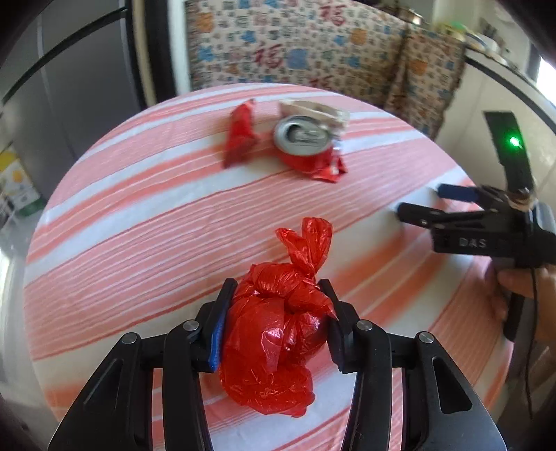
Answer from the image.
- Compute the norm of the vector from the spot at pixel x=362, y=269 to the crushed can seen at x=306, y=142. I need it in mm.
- Roughly 118 mm
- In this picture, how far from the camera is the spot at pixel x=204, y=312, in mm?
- Roughly 88 mm
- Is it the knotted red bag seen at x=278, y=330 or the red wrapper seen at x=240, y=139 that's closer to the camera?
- The knotted red bag
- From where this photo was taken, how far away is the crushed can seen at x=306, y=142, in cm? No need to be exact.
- Roughly 18 cm
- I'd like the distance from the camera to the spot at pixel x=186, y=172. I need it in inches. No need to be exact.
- Roughly 8 in
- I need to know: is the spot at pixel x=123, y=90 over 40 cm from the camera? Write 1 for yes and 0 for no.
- 1
